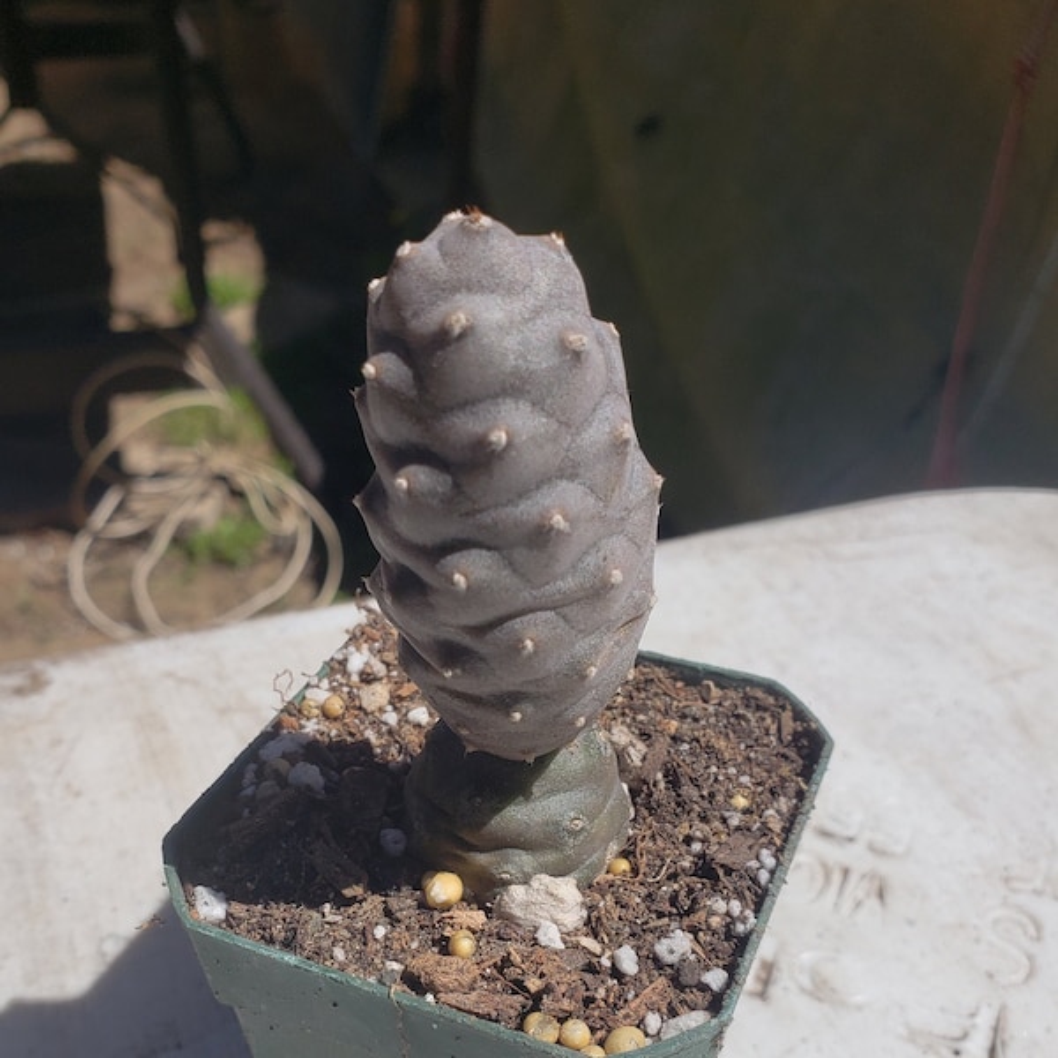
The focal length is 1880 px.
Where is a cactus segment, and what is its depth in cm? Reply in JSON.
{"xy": [505, 498], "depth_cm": 25.3}
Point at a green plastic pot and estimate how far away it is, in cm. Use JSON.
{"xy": [401, 1018], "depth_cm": 27.3}
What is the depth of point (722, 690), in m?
0.336
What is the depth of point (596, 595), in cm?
26.6
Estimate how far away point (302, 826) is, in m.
0.305
